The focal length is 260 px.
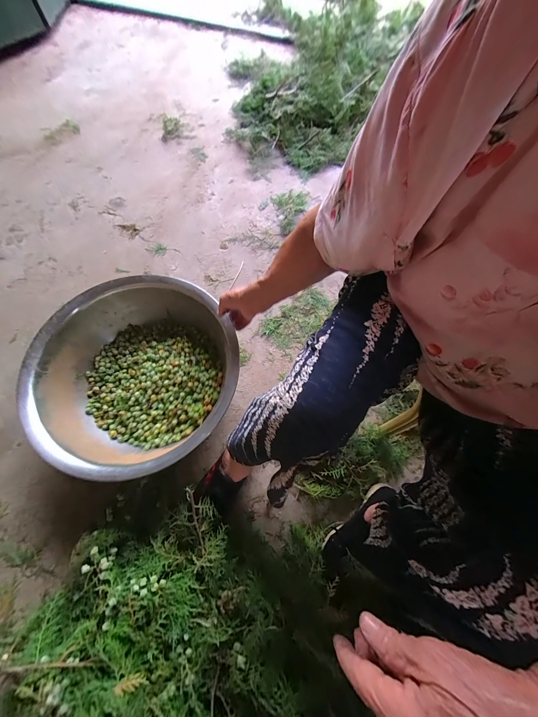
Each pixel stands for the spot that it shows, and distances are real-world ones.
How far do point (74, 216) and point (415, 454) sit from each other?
1.31m

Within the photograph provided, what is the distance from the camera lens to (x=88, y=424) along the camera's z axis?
0.62 m

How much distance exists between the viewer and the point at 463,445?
1.048 ft

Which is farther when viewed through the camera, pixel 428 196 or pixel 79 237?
pixel 79 237

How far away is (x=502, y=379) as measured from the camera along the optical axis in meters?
0.25

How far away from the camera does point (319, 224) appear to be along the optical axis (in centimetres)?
32.4

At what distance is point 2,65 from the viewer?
3.739ft

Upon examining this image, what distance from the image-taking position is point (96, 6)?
1556mm

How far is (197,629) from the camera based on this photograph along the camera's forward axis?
45.7 centimetres

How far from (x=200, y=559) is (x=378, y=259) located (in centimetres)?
59.0

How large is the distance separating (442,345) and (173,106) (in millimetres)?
1502

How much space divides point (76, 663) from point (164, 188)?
4.081 feet

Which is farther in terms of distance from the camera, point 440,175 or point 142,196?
point 142,196

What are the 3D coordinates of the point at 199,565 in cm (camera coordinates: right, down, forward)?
(-13.0, 39.1, 49.0)

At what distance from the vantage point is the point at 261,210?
0.94 meters

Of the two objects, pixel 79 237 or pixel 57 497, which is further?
pixel 79 237

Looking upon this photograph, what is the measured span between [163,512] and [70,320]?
1.575 feet

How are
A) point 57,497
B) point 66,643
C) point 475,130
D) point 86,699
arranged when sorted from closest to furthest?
point 475,130, point 86,699, point 66,643, point 57,497

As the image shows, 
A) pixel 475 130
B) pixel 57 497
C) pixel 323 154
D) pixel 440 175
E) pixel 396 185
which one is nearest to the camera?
pixel 475 130

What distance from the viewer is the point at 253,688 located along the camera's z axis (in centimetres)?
41.4

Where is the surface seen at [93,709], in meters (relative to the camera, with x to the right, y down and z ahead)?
(-0.268, 0.536, 0.397)

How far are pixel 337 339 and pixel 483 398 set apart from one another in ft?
0.52

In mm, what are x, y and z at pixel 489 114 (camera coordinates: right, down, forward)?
(123, -136, 145)
